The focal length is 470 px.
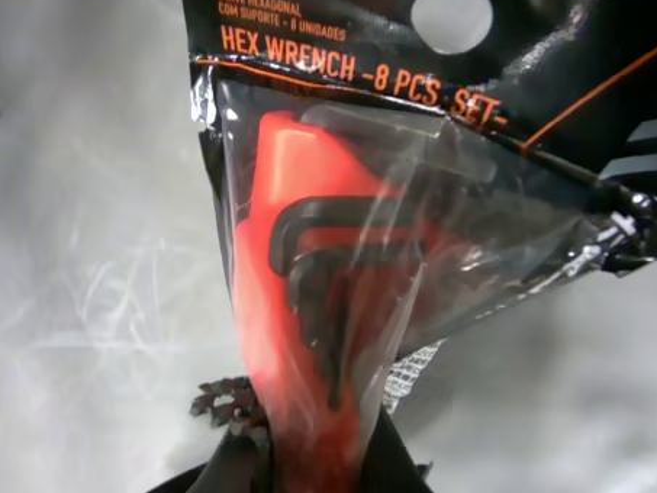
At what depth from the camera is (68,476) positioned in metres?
0.125

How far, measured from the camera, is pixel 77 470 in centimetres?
12.4

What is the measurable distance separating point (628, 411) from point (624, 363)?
0.047 feet

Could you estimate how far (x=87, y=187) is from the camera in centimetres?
10.0

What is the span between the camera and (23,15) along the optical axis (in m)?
0.090

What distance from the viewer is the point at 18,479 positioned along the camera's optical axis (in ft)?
0.410

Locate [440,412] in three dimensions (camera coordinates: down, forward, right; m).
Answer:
(0.041, 0.118, 0.028)

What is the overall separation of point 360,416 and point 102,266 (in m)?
0.068

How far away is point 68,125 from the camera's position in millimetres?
96

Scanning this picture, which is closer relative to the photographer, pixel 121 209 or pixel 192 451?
pixel 121 209

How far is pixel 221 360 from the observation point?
0.374 ft

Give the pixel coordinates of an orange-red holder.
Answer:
(328, 286)

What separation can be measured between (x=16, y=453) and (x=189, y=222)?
8.2 cm

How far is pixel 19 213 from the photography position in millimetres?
102

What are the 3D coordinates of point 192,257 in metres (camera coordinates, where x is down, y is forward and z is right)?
(0.002, 0.106, -0.031)

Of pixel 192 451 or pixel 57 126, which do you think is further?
pixel 192 451

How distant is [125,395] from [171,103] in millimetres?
73
